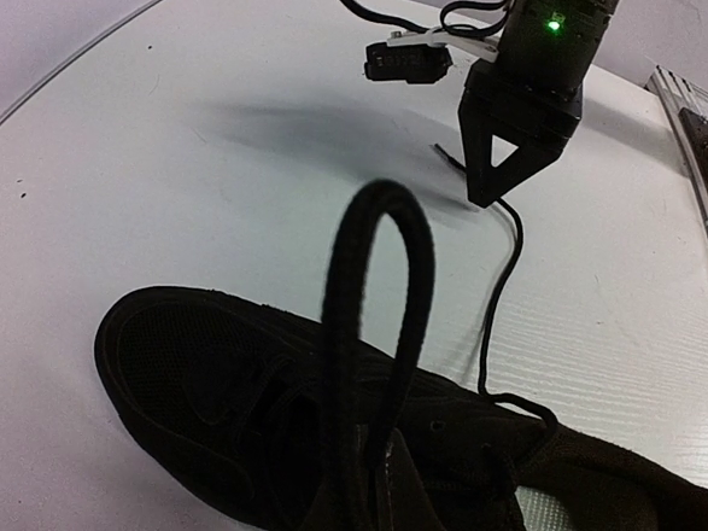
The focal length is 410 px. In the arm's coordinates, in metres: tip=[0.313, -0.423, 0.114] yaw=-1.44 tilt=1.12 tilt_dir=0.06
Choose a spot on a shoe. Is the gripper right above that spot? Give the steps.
Shoe: at (287, 422)
Going straight down, the gripper lands at: (348, 477)
Error right in the picture: about -0.025 m
Error up in the picture: about 0.010 m
Picture right, in the arm's axes = (cos(yaw), sin(yaw)) = (cos(-1.44), sin(-1.44)) = (0.130, -0.991)
Picture up, in the arm's axes = (-sin(yaw), cos(yaw)) = (0.991, 0.130)
Move = error right * picture right + error up * picture up = -0.025 * (0.130, -0.991) + 0.010 * (0.991, 0.130) = (0.007, 0.026) m
Goal = tip + move = (0.313, -0.423) + (0.007, 0.026) = (0.320, -0.397) m
Length of the move = sqrt(0.007^2 + 0.026^2) = 0.027 m
Lined up (within 0.02 m)? 0.027 >= 0.02, so no
